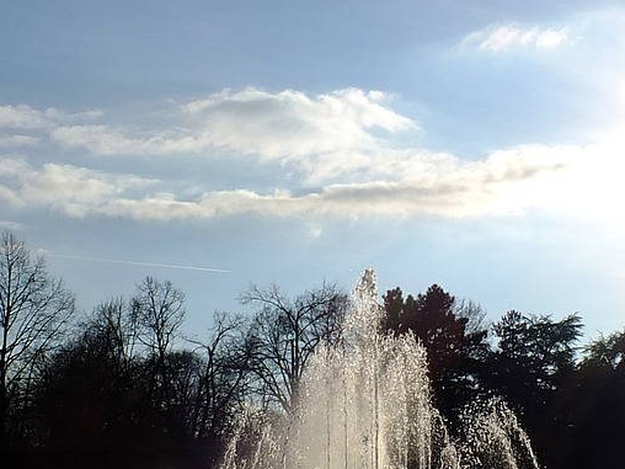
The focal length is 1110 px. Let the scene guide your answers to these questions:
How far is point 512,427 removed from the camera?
1741 inches

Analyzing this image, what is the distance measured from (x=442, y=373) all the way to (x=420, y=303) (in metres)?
5.29

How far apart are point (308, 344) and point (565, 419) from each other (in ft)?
44.8

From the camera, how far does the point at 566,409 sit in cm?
4479

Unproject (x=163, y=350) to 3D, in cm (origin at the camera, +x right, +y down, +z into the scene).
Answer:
(-751, 585, 5652)

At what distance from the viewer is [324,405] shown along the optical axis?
2534 centimetres

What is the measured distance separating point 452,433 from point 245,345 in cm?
1267

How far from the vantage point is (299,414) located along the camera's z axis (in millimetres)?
26855

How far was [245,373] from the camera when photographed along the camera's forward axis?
54478mm

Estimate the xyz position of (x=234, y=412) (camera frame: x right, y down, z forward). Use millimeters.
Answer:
(-3755, 8609, 53650)

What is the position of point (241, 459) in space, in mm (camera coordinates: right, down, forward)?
(-2523, 8045, 39635)

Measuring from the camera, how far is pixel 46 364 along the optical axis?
53.1 m

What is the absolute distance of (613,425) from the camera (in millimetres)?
42487

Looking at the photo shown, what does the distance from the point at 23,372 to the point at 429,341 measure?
18079 millimetres

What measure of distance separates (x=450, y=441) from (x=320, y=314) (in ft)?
39.2

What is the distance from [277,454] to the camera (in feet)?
118

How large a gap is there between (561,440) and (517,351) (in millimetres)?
6363

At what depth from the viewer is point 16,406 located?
51.4m
